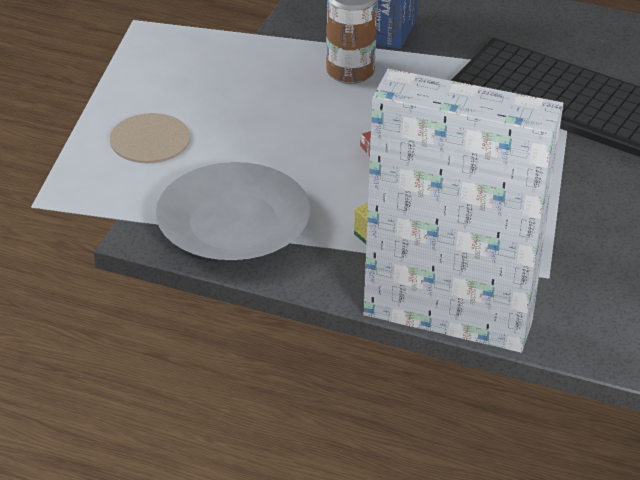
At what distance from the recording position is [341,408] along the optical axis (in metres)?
2.76

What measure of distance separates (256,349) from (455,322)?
1.27 metres

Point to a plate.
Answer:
(233, 211)

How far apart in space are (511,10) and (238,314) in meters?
1.01

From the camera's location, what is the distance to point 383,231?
158.8 cm

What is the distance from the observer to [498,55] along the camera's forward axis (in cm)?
204.4

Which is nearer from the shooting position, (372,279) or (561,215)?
(372,279)

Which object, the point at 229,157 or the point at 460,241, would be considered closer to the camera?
the point at 460,241

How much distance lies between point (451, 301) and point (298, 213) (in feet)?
0.83

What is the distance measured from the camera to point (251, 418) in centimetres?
273.5

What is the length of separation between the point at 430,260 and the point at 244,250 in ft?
0.84

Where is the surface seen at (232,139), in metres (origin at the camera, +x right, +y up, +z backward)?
(-0.112, 0.129, -1.921)

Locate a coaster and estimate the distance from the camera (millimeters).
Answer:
(149,138), 1914 millimeters

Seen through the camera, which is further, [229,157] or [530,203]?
[229,157]

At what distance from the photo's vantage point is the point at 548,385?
1.63m

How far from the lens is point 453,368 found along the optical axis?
2837 millimetres

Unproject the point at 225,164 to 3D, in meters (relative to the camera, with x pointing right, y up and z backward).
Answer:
(-0.116, 0.093, -1.846)

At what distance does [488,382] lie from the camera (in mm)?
2810

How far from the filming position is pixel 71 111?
3.46 metres
